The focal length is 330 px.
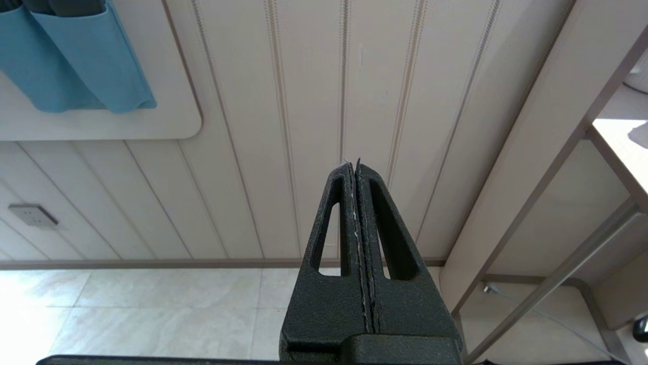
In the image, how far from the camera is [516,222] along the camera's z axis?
2.156 ft

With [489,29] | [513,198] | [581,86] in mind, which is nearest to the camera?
[581,86]

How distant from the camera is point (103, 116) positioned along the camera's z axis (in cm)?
67.5

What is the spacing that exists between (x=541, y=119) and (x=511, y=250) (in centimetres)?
53.0

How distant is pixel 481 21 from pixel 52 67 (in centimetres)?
73.6

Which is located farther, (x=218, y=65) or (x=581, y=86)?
(x=218, y=65)

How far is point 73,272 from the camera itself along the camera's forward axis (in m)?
1.122

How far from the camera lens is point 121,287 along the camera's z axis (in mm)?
1080

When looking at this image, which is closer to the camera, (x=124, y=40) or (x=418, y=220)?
(x=124, y=40)

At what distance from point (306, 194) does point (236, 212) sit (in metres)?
0.212

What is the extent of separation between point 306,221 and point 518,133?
574mm

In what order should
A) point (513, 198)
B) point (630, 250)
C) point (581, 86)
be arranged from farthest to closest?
point (630, 250) > point (513, 198) > point (581, 86)

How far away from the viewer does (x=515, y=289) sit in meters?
1.079

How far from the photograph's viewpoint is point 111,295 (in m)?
1.065

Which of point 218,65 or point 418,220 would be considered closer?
point 218,65

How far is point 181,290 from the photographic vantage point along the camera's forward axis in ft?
3.503

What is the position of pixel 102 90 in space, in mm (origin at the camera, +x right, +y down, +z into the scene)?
(-401, -172, 595)

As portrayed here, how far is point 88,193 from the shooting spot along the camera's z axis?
86.5cm

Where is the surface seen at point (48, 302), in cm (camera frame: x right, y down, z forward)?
(-89.5, 37.6, 106.7)

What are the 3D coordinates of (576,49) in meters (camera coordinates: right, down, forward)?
(0.388, -0.210, 0.510)

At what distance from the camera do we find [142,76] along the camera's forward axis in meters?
0.612

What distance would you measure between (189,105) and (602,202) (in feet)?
3.238

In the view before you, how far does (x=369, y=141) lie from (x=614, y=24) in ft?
1.428
